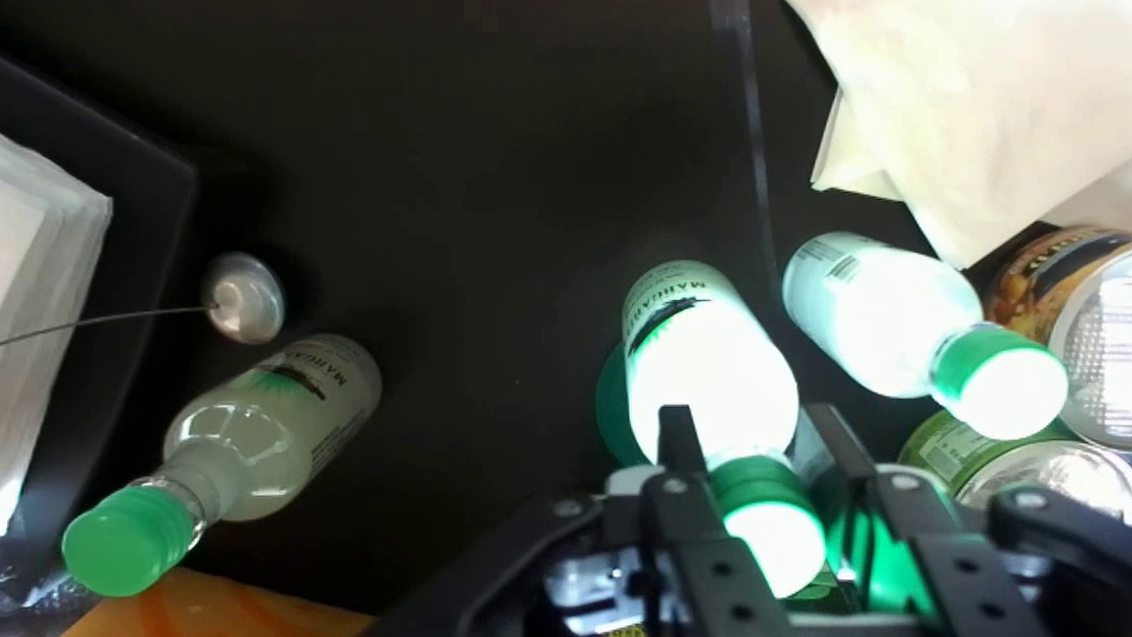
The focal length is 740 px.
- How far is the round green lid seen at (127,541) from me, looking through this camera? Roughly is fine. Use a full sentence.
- By my estimate, the round green lid seen at (127,541) is 193 millimetres from the camera.
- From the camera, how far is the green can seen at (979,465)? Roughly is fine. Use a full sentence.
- The green can seen at (979,465) has a depth from the camera of 307 millimetres.
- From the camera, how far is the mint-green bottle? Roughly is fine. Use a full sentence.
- The scene depth at the mint-green bottle is 254 millimetres.
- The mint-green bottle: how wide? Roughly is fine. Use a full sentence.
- The width of the mint-green bottle is 44 millimetres.
